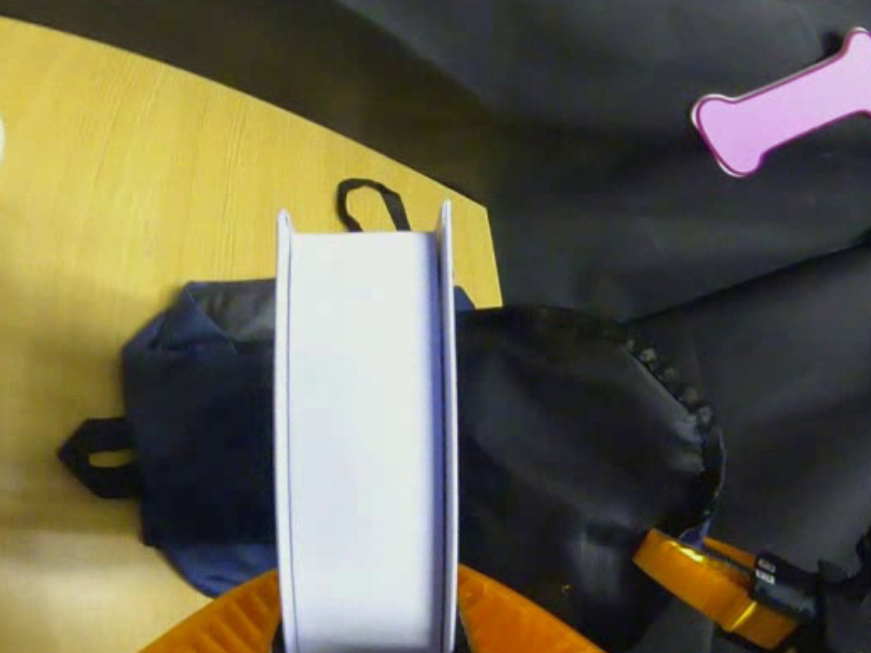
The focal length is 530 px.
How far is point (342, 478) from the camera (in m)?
0.111
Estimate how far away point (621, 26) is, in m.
0.355
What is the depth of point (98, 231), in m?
0.357
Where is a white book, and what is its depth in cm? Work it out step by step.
Position in the image: (365, 423)
Edge pixels: (278, 511), (456, 507)
Size in the image = sqrt((456 - 278)**2 + (511 - 507)**2) = 178 px
True size ~ 3.9 cm
Depth = focal length * true size / size in the image = 530 * 3.9 / 178 = 11.6 cm
